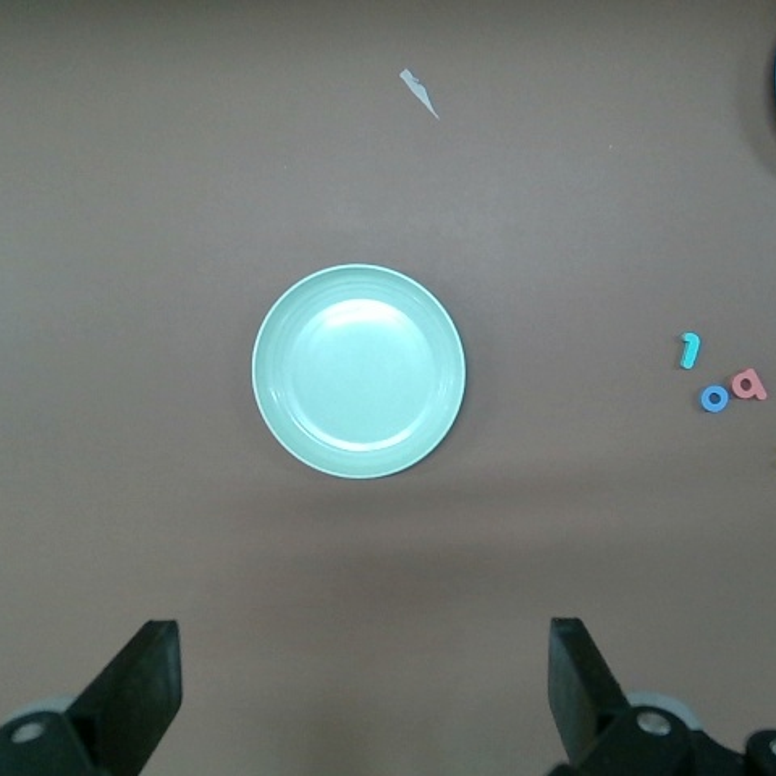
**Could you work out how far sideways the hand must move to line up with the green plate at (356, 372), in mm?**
38 mm to the left

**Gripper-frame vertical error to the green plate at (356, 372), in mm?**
46 mm up

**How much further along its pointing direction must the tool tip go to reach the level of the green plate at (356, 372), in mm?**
438 mm

